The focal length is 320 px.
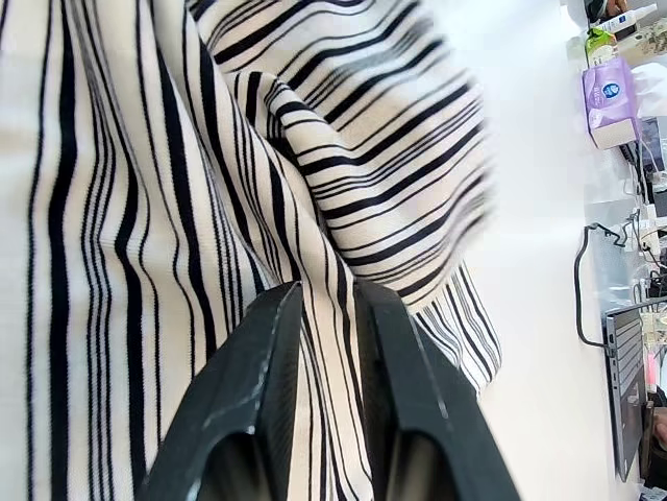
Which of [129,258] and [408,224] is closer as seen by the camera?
[129,258]

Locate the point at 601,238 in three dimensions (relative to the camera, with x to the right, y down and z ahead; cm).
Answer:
(45.0, -5.1, 52.7)

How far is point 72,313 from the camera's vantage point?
78 mm

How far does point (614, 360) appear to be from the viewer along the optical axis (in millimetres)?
466

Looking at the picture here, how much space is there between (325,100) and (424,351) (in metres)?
0.104

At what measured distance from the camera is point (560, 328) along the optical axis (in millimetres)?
347

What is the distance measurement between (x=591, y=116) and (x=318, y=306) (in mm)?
705

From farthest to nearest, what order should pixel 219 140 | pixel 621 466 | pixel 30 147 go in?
1. pixel 621 466
2. pixel 219 140
3. pixel 30 147

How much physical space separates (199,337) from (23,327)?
4.0cm

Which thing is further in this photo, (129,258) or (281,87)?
(281,87)

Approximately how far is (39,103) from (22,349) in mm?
59

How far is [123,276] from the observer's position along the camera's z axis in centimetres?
8.6

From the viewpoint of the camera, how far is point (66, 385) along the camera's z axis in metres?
0.077

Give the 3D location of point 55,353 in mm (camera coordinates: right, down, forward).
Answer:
(-67, 20, 76)

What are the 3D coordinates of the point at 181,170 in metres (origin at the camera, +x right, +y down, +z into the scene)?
(-0.043, -0.028, 0.090)

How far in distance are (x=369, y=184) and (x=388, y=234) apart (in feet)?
0.071

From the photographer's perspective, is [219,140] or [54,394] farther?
[219,140]

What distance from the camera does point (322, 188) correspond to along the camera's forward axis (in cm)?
12.0

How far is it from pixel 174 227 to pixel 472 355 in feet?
0.619

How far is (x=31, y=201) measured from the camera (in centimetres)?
7.5

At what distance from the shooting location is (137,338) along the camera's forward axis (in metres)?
0.087

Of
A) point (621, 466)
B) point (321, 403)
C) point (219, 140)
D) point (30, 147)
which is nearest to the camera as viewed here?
point (30, 147)

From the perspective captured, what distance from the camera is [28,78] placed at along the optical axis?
0.075 meters
